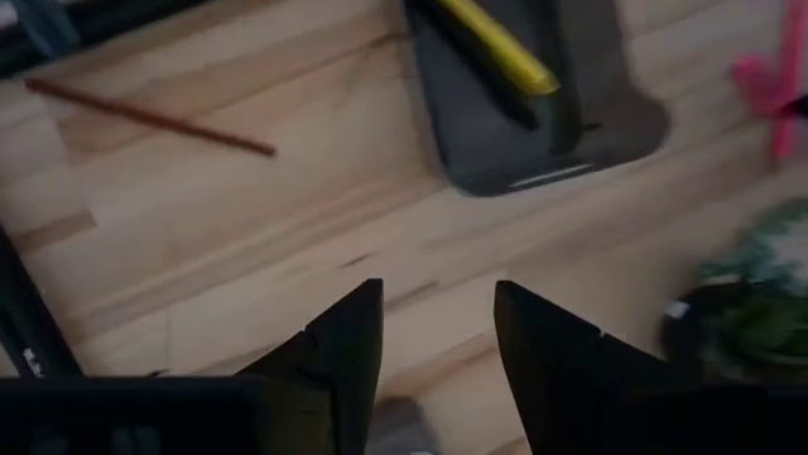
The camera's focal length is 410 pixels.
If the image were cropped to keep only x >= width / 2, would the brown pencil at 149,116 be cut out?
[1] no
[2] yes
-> [2] yes
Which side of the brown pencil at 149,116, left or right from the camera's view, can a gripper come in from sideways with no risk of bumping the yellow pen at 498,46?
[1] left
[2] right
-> [1] left
